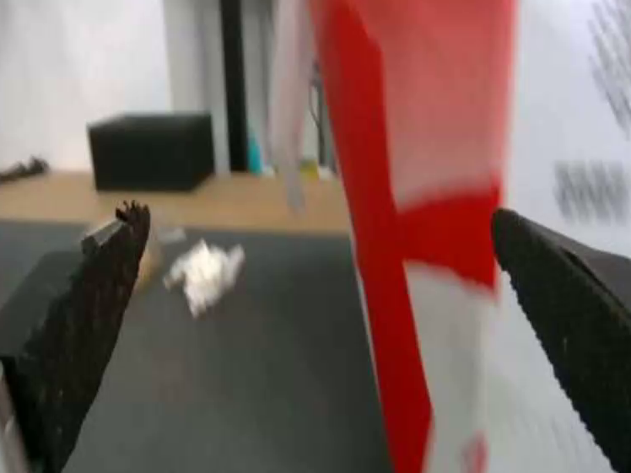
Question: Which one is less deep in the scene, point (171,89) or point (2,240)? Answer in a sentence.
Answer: Point (2,240) is closest.

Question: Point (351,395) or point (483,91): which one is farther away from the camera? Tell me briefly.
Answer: Point (351,395).

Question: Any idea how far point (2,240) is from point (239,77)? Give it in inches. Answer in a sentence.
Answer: It comes to 21.2 inches.

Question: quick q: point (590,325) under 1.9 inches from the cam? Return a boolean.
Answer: False

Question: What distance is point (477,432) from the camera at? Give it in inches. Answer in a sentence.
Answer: The camera is 6.4 inches from point (477,432).

